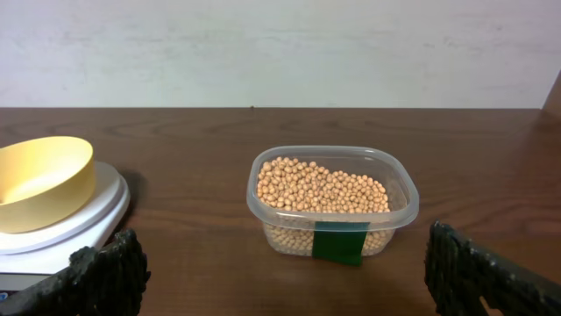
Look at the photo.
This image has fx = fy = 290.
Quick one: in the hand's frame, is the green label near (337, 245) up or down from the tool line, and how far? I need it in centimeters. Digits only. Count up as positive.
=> -11.5
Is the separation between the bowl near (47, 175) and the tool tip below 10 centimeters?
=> nope
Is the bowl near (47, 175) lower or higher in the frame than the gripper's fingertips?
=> higher
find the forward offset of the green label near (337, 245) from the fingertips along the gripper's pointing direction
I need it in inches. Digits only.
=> 5.4
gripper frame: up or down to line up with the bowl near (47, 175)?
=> down
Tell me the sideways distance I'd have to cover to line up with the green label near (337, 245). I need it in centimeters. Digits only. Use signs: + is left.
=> -5.5
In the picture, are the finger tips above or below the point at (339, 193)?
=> below
